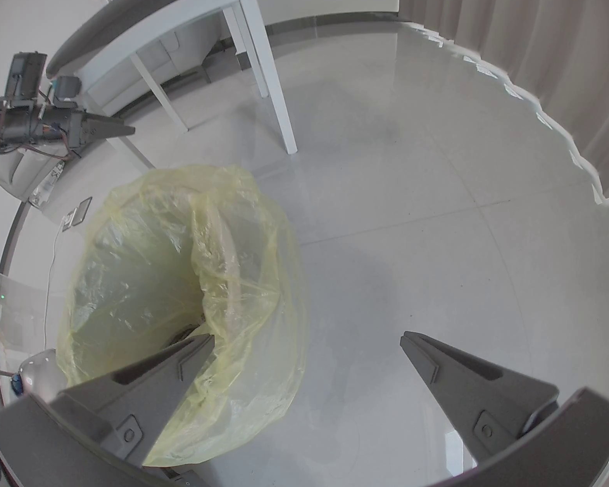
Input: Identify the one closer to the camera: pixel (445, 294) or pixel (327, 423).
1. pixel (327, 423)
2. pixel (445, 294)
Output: 1. pixel (327, 423)
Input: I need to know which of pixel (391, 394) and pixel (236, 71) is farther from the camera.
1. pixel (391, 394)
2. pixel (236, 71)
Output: 2. pixel (236, 71)
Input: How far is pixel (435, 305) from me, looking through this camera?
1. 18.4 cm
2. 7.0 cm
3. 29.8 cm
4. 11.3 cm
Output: 3. 29.8 cm
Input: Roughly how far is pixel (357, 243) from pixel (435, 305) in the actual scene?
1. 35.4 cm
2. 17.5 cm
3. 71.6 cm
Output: 2. 17.5 cm
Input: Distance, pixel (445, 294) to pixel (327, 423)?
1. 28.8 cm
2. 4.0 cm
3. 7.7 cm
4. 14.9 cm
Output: 1. 28.8 cm
